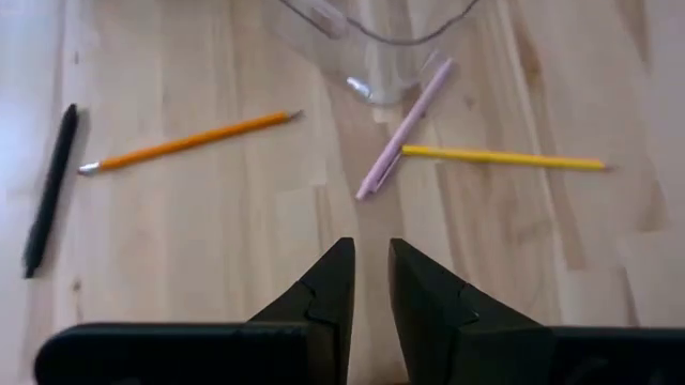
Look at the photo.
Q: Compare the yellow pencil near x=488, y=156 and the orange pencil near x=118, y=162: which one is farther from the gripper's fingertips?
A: orange pencil
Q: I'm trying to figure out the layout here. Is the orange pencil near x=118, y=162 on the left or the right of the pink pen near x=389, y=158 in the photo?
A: left
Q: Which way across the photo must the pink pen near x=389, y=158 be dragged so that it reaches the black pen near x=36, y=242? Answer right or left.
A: left
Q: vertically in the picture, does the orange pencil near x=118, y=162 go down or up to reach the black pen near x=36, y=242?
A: down
